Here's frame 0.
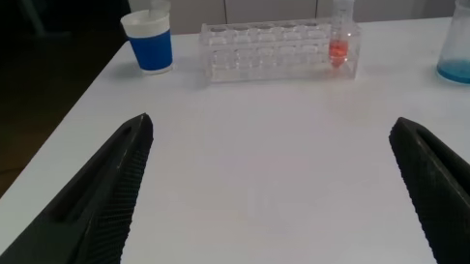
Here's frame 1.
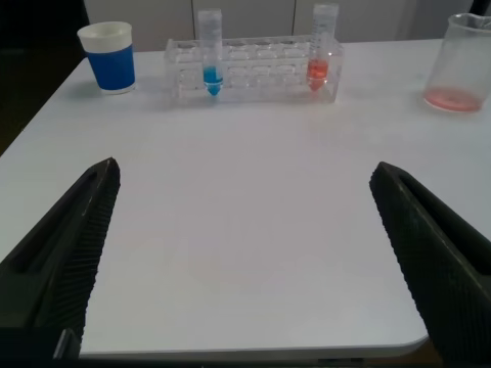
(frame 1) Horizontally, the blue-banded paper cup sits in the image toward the left.
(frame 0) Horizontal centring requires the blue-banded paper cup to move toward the right.
